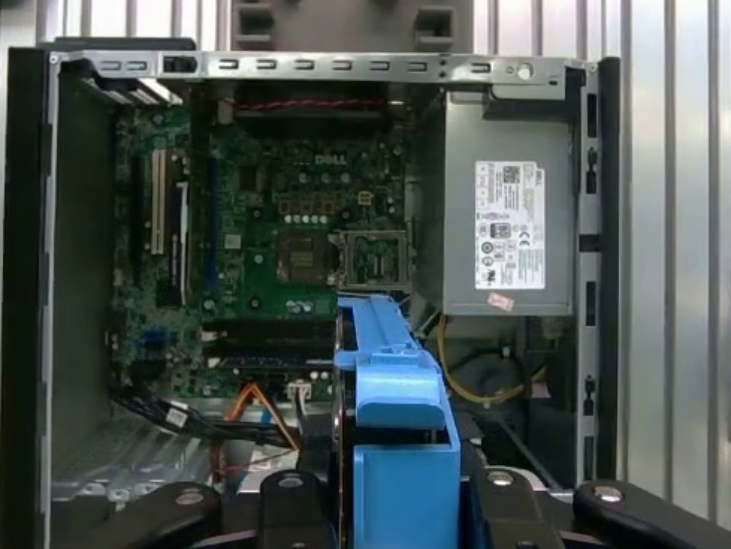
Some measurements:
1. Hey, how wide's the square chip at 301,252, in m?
0.042 m.
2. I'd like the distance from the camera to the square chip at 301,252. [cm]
49.6 cm.
